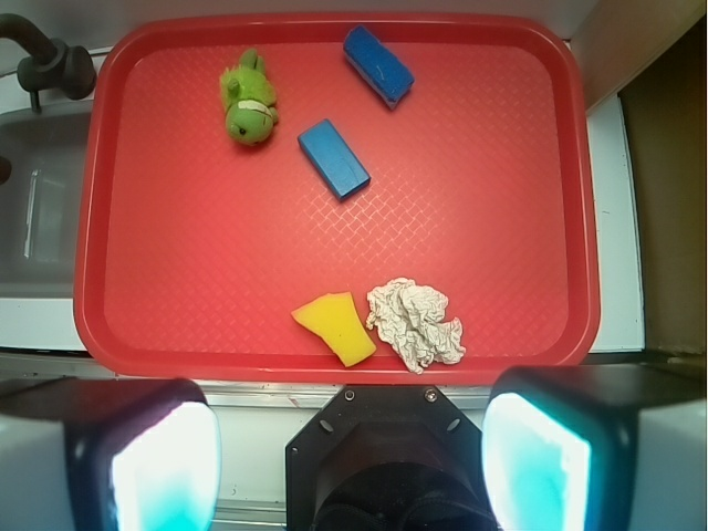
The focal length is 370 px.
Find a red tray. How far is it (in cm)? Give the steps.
Location: (331, 364)
Endpoints: (82, 200), (593, 200)
Apparent span = 593 - 82 = 511 px
Actual span: about 41.3 cm
Depth = focal length * actual span / apparent span = 370 * 41.3 / 511 = 29.9 cm
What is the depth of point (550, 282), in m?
0.285
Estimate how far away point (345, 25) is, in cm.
30.3
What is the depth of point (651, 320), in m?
0.277
